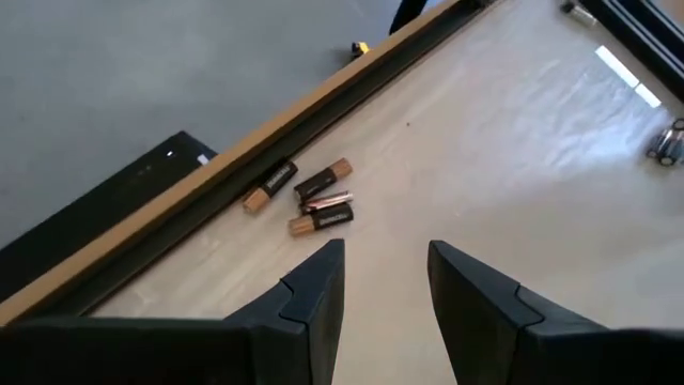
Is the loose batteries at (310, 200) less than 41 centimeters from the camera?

Yes

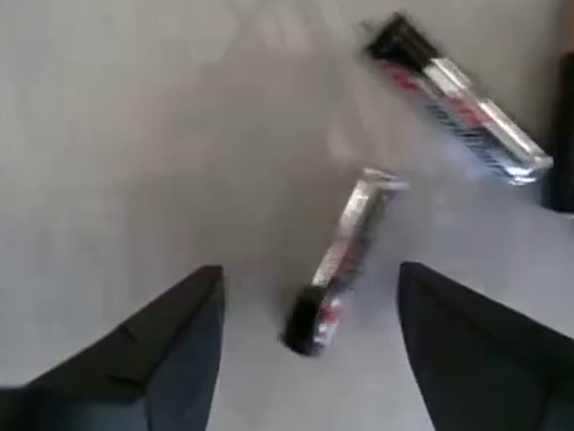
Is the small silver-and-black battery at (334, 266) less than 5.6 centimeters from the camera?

No

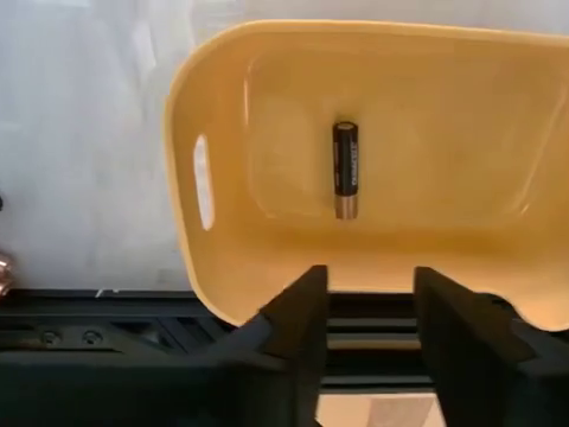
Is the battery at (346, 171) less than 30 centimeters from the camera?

Yes

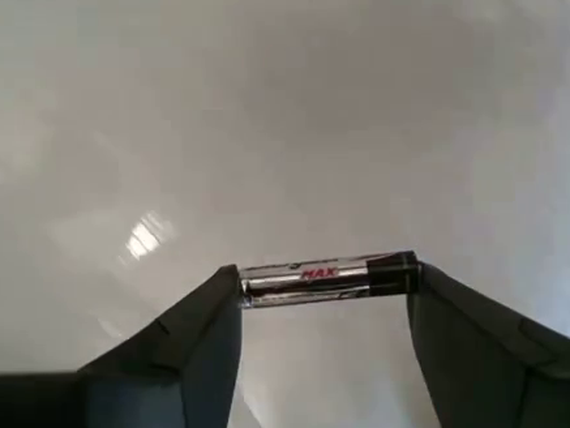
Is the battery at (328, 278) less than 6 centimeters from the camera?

No

